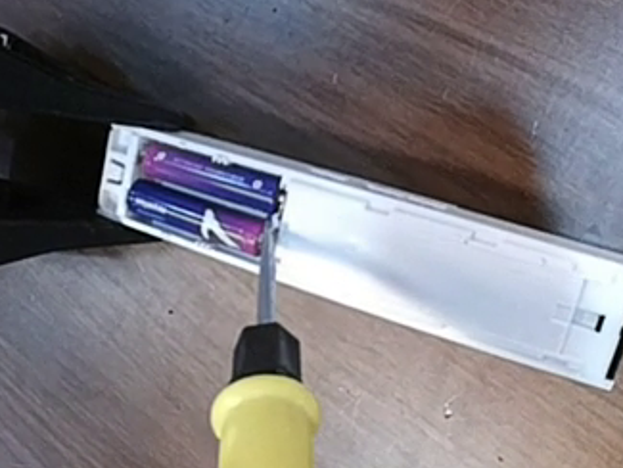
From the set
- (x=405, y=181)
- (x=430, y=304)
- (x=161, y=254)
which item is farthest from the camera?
(x=161, y=254)

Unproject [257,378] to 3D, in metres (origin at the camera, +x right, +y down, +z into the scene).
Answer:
(-0.008, 0.024, 0.104)

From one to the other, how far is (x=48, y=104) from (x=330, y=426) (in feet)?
0.41

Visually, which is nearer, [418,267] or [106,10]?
[418,267]

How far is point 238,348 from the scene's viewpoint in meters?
0.12

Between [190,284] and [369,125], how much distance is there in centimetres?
7.6

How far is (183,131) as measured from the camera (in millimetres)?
183

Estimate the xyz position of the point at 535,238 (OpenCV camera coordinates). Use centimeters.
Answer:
(5.1, 0.2, 14.4)

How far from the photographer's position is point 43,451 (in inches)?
9.35

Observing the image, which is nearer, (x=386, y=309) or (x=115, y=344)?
(x=386, y=309)

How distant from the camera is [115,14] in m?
0.20

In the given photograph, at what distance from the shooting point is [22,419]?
0.24 meters

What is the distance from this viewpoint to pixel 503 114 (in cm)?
16.5

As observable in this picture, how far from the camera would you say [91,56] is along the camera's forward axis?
211 millimetres

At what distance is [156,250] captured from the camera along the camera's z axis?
0.680 feet

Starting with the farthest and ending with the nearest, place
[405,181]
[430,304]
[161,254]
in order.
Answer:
[161,254], [405,181], [430,304]

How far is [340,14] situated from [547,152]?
0.228 ft

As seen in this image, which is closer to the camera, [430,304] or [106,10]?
[430,304]

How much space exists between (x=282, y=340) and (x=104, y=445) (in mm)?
143

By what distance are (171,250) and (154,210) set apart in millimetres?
30

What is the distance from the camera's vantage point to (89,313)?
0.723ft

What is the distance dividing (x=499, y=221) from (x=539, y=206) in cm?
1.9

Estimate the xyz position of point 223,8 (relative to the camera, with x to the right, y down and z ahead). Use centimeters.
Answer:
(-2.7, -6.9, 19.1)
